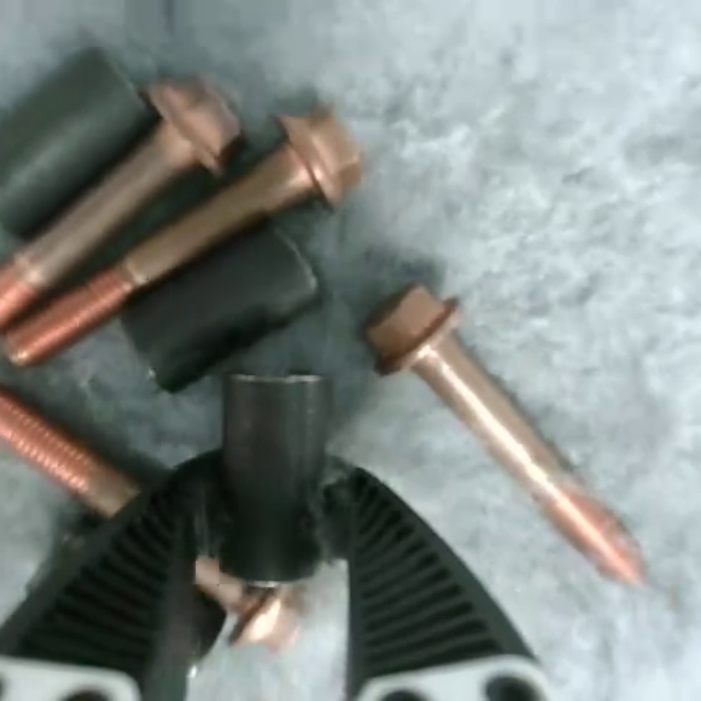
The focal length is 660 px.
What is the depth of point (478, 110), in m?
0.13
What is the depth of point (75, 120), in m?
0.12
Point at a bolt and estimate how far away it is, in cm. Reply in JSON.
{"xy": [411, 332], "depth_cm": 12.3}
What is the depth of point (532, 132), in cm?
13.4
